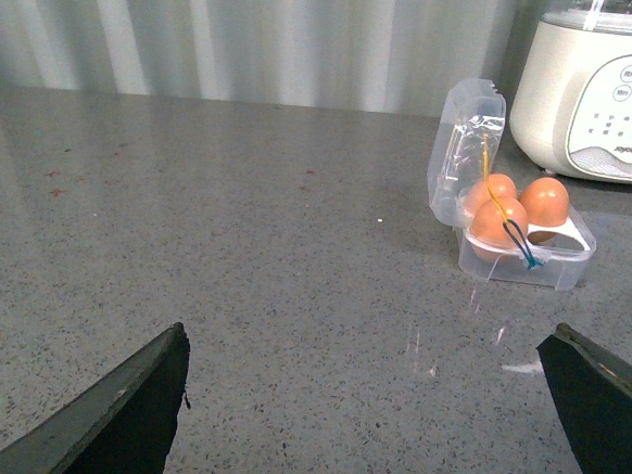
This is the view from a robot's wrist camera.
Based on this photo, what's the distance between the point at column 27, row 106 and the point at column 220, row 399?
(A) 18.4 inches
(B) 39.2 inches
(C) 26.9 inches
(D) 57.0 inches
(C) 26.9 inches
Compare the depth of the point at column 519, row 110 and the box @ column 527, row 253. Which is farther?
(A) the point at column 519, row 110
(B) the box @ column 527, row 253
(A) the point at column 519, row 110
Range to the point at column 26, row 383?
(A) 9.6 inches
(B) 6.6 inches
(A) 9.6 inches
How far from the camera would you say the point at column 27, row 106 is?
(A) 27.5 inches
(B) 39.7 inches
(A) 27.5 inches
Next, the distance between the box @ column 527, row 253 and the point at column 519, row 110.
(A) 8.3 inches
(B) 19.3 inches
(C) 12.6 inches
(C) 12.6 inches
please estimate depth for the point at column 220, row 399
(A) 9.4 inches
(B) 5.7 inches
(A) 9.4 inches
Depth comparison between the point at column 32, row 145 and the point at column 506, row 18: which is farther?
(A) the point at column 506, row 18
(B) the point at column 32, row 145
(A) the point at column 506, row 18
